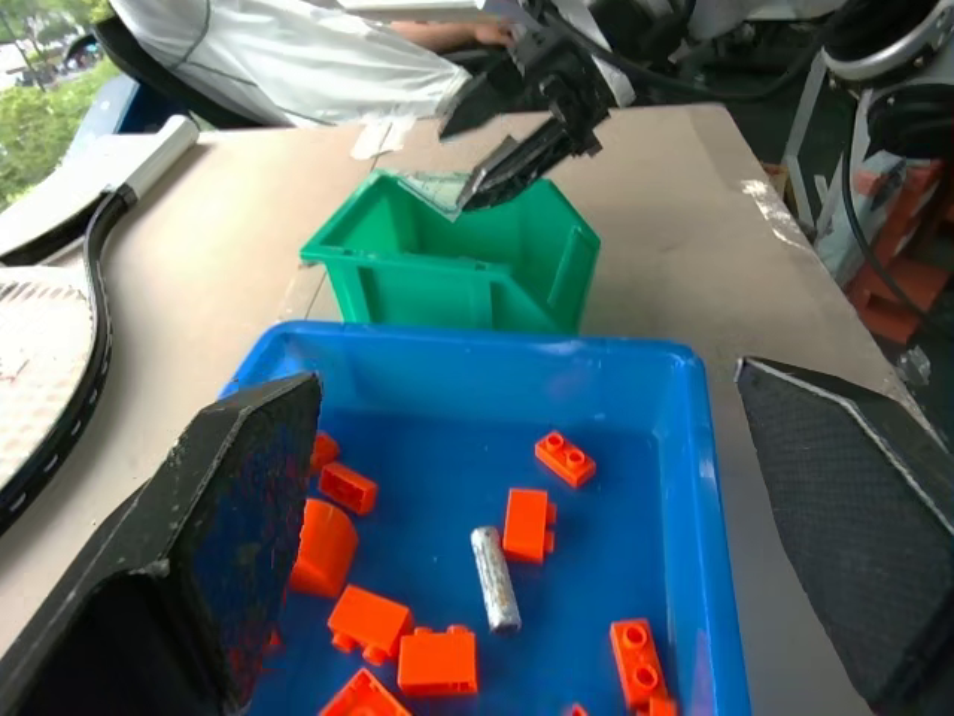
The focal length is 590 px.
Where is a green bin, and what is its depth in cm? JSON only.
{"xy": [498, 249], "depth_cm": 42.7}
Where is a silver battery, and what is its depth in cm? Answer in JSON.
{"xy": [485, 540], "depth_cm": 26.4}
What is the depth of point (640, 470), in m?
0.298
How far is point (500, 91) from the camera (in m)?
0.322
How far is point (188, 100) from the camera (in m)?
0.987
